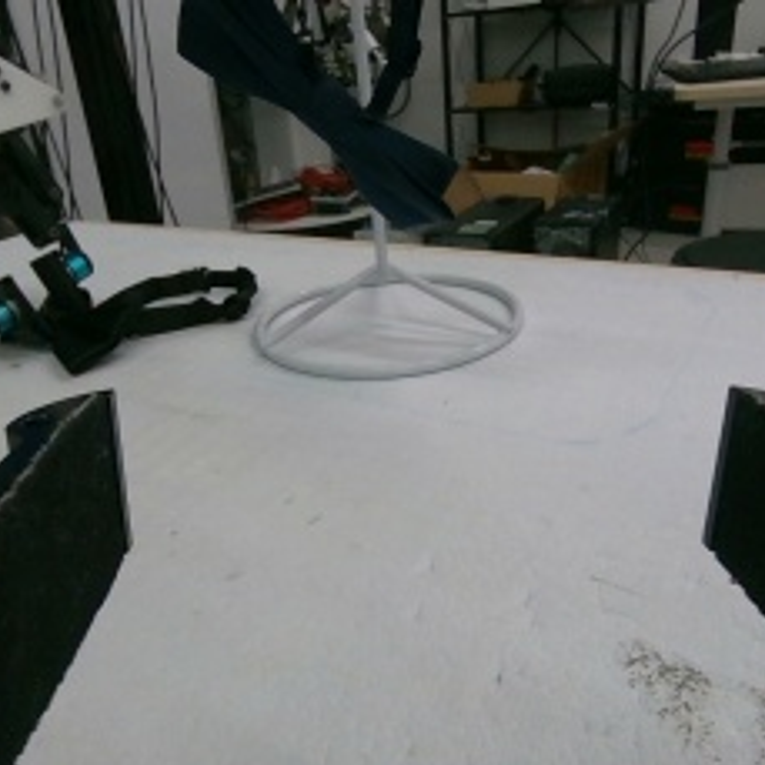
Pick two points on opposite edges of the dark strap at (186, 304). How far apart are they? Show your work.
Physical span ≈ 11.6 cm
Endpoints: (55, 343), (257, 283)
Span in pixels = √((257 − 55)² + (343 − 283)²) = 211 px
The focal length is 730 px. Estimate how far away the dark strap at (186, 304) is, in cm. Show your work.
Depth = focal length × physical span ÷ span in pixels = 730 × 11.6 ÷ 211 = 40.1 cm
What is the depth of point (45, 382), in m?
0.352
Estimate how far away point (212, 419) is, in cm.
29.9
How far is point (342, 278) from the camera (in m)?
0.454
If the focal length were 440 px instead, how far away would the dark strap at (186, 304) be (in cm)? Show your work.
Depth = focal length × physical span ÷ span in pixels = 440 × 11.6 ÷ 211 = 24.2 cm
